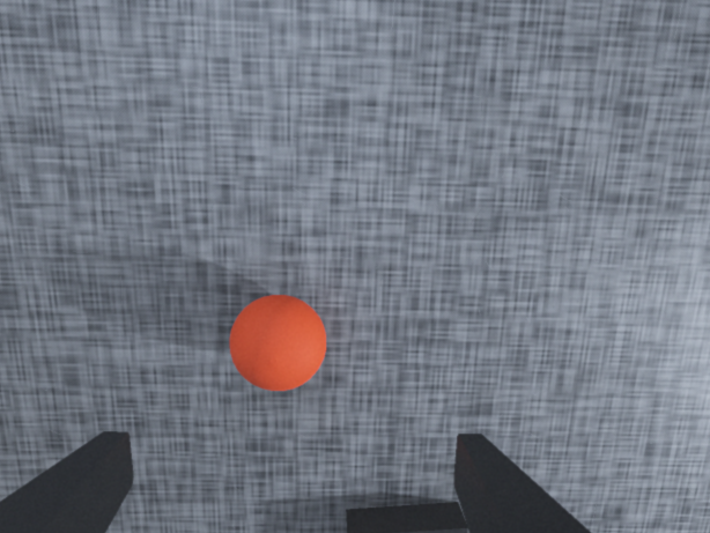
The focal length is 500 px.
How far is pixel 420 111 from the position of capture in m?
0.308

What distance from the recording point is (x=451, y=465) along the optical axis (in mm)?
361

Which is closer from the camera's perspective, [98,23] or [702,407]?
[98,23]

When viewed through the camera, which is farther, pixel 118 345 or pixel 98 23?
pixel 118 345

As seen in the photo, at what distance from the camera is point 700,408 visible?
1.185ft

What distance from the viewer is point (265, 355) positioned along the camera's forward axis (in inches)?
10.79

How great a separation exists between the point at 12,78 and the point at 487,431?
1.243 feet

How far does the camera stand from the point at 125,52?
0.292 metres

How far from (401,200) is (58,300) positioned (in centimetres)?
23.1

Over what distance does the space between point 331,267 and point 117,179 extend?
0.469 ft

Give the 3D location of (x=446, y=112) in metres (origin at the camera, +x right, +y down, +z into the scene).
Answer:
(0.056, -0.093, 0.309)

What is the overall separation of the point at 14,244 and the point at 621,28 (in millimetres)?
393

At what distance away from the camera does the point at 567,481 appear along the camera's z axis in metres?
0.368

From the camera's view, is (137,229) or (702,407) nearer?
(137,229)

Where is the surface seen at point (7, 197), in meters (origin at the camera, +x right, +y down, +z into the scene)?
(-0.214, -0.043, 0.305)

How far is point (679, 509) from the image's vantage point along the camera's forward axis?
379mm

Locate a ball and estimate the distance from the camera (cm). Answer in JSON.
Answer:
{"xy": [278, 342], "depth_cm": 27.4}

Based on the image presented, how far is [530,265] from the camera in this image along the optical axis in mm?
332
